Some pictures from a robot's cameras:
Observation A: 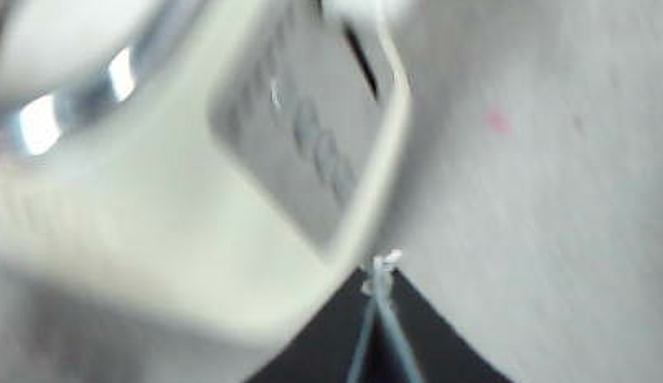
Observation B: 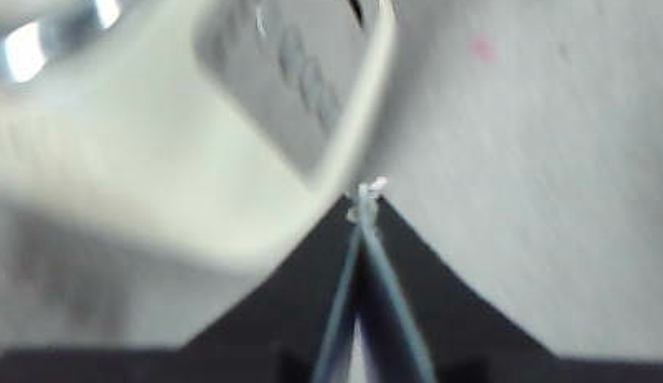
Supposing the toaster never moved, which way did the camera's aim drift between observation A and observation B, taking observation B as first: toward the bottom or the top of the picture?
the top

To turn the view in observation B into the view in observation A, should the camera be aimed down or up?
up

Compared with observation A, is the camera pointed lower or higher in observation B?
lower

